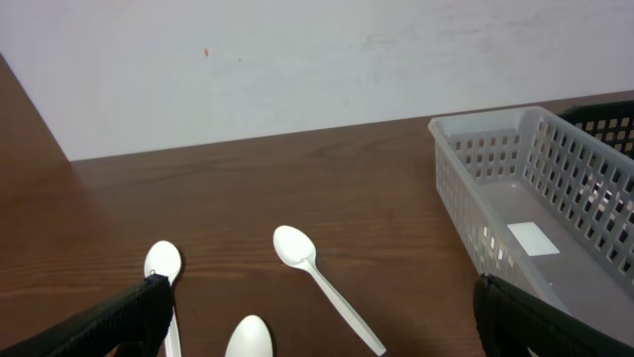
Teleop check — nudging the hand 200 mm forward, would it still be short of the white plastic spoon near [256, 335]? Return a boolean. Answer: false
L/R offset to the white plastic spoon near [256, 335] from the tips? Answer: For the white plastic spoon near [256, 335]: 50 mm left.
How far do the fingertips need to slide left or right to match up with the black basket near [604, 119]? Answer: For the black basket: 311 mm right.
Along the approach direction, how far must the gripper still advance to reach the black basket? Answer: The black basket is 269 mm ahead.
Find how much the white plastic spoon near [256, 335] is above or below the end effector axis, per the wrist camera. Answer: 155 mm down.
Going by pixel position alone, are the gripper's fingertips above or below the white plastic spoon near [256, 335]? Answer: The gripper's fingertips appear above the white plastic spoon near [256, 335] in the frame.
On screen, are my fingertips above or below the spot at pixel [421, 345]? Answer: In the shot, the fingertips are above the spot at pixel [421, 345].
